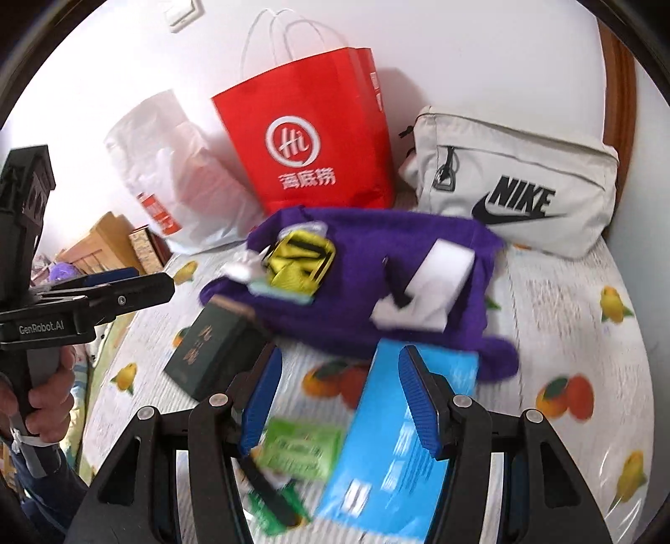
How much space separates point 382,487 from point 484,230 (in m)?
0.31

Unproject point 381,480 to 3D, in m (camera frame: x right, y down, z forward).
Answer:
(0.028, 0.135, 0.139)

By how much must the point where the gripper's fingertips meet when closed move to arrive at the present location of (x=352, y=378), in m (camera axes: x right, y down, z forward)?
(0.011, 0.061, 0.128)

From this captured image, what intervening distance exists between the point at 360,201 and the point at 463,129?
189mm

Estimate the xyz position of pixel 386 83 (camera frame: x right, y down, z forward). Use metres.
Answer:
(0.077, -0.339, 0.333)

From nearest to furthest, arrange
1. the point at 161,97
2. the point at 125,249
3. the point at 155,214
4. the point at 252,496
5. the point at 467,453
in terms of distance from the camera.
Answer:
1. the point at 467,453
2. the point at 252,496
3. the point at 161,97
4. the point at 155,214
5. the point at 125,249

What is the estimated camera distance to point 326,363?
27.4cm

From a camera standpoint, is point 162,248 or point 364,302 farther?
point 162,248

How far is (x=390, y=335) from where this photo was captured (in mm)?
248

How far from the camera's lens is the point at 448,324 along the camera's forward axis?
23.7 centimetres

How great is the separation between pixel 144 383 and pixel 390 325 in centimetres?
39.0

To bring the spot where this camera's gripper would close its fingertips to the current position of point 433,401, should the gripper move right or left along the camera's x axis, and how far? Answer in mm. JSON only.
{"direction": "right", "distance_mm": 30}

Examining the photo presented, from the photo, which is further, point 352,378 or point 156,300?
point 352,378

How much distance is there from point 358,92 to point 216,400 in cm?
33.7

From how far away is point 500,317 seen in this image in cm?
25.3

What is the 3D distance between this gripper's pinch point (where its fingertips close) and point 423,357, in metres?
0.09

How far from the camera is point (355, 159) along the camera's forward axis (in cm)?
32.9

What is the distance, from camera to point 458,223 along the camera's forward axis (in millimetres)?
320

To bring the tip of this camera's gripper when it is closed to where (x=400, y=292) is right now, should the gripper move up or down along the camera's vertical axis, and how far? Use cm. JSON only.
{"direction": "up", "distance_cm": 2.8}

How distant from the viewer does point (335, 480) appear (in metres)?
0.15

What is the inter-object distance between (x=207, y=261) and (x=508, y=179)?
0.53 metres

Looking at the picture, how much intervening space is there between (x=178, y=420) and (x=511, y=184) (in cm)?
37.7

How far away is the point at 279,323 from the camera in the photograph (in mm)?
282

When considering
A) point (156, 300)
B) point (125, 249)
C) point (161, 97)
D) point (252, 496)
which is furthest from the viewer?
point (125, 249)

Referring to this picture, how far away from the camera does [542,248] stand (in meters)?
0.28

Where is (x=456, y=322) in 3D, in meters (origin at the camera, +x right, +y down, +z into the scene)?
(0.115, 0.038, 0.237)
